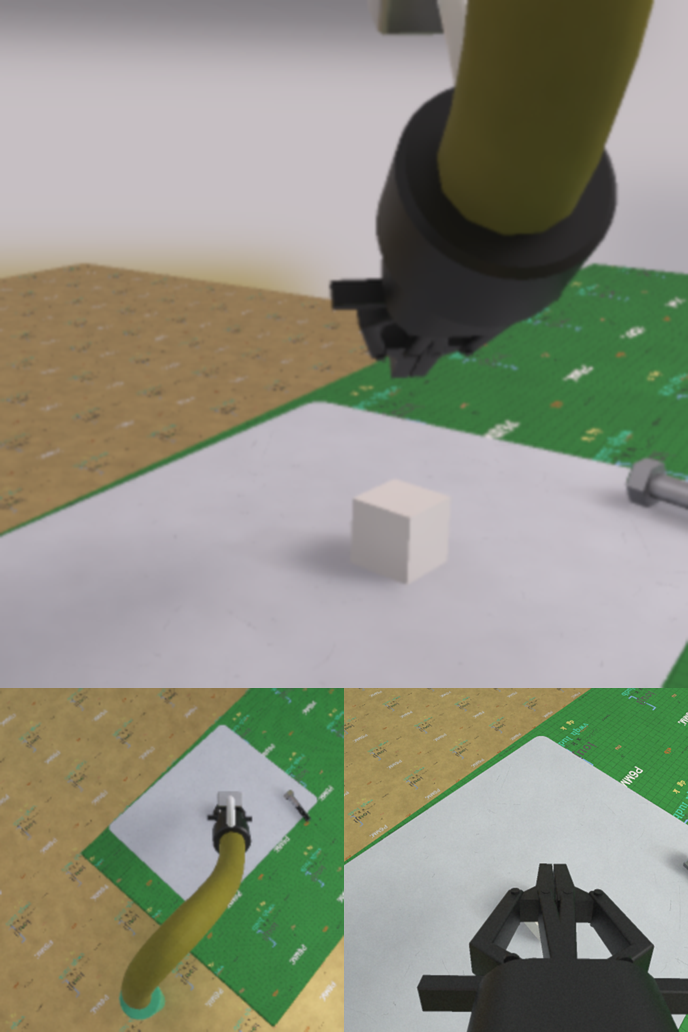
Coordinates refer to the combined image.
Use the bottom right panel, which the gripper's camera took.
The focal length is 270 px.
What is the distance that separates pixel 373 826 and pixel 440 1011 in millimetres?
1587

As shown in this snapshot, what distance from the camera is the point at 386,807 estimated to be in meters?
1.560

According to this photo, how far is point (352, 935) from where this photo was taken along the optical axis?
26.4 centimetres

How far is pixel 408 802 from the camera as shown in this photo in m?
1.577

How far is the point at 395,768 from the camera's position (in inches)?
67.17

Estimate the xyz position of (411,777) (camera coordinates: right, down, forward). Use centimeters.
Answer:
(-61.1, -48.3, 166.9)

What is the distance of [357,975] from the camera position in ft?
0.810

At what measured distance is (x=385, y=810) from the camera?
1550mm

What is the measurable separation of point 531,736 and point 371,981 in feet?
1.171

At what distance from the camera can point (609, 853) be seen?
302 mm

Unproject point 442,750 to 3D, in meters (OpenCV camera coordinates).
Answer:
(-0.464, -0.695, 1.787)

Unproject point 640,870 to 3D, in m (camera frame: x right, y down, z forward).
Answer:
(0.137, 0.011, 0.291)

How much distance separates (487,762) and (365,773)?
1601 mm

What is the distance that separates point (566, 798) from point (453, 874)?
0.166 meters

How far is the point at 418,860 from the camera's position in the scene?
0.302 m

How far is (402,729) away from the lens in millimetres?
1891
